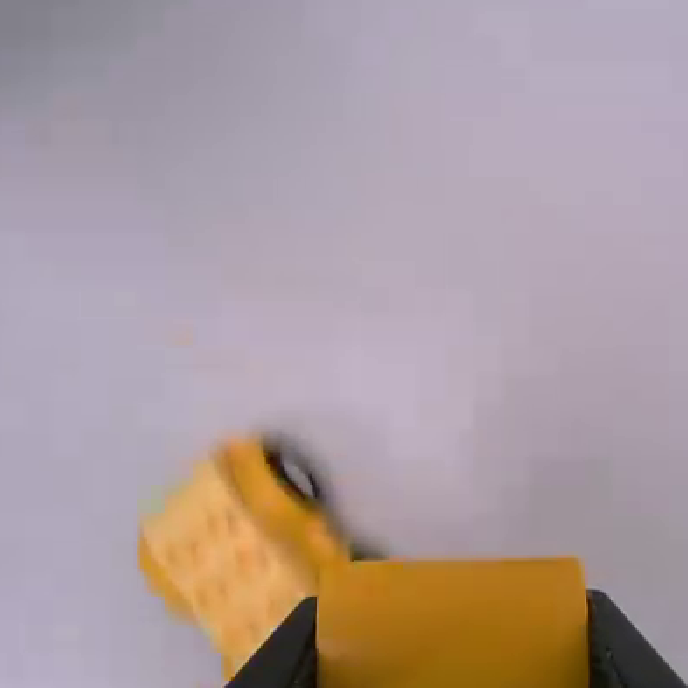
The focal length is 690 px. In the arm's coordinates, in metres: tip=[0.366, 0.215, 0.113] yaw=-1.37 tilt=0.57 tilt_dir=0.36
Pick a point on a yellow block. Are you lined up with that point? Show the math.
Yellow block: pixel (454, 662)
Where the gripper would land: (451, 632)
Offset right in the image ≈ 0.002 m
Offset up in the image ≈ 0.001 m
Image right, in the arm's axes = (cos(yaw), sin(yaw)) = (cos(-1.37), sin(-1.37)) = (0.199, -0.980)
Image up, in the arm's axes = (-sin(yaw), cos(yaw)) = (0.980, 0.199)
Move = offset right · image right + offset up · image up = 0.002 · (0.199, -0.980) + 0.001 · (0.980, 0.199) = (0.001, -0.002) m
Target = tip + move = (0.366, 0.215) + (0.001, -0.002) = (0.367, 0.213) m
Distance to move = √(0.001² + (-0.002)²) = 0.002 m
Lined up (within 0.02 m)? 0.002 < 0.02, so yes
